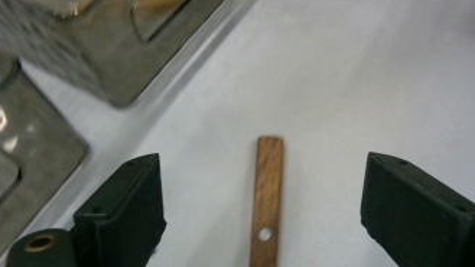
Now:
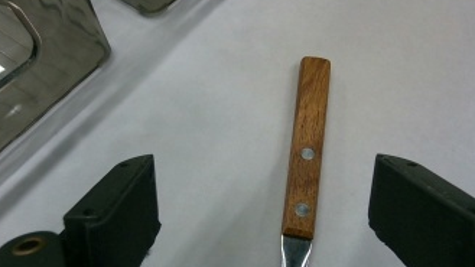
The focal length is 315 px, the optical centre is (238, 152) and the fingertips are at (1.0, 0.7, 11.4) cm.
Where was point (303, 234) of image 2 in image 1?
out of view
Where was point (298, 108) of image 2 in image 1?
[255, 189]
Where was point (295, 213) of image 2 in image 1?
out of view
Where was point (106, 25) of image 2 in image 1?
[83, 122]
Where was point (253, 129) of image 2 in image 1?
[218, 209]
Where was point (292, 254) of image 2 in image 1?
out of view
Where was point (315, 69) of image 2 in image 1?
[269, 149]
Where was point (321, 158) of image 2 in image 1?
[277, 234]
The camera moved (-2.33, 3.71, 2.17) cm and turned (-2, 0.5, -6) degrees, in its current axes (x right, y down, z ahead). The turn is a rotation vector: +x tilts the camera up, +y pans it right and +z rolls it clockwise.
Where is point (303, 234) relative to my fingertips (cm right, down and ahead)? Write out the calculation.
Same point in image 1: out of view, so can't triangulate
Depth ≈ 12.7 cm
Right of the camera = (x - centre x) × depth / focal length = (303 - 238) × 12.7 / 315 = 2.6 cm
Down from the camera = (y - centre y) × depth / focal length = (234 - 152) × 12.7 / 315 = 3.3 cm
From the fingertips = (right, down, depth) - fingertips = (2.6, 3.3, 12.7) - (1.0, 0.7, 11.4) = (1.6, 2.6, 1.3) cm
Between the fingers? no
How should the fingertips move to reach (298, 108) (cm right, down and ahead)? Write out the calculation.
Same point in image 1: (255, 189)
Lens distortion: small
Corrected for the turn = (255, 189) rotated by (2, -0.5, 6) degrees = (249, 179)
Parallax in y = 179 - 108 = 71 px
Pixels from centre = 179 - 152 = 27 px
Depth = (focal length × move down - pixels from centre × move ahead) / parallax = (315 × 3.71 - 27 × 2.17) / 71 = (1168.65 - 58.59) / 71 = 1110.06 / 71 = 15.6 cm
Right of the camera = (x - centre x) × depth / focal length = (298 - 238) × 15.6 / 315 = 3.0 cm
Down from the camera = (y - centre y) × depth / focal length = (108 - 152) × 15.6 / 315 = -2.2 cm
From the fingertips = (right, down, depth) - fingertips = (3.0, -2.2, 15.6) - (1.0, 0.7, 11.4) = (2.0, -2.9, 4.2) cm
Between the fingers? no
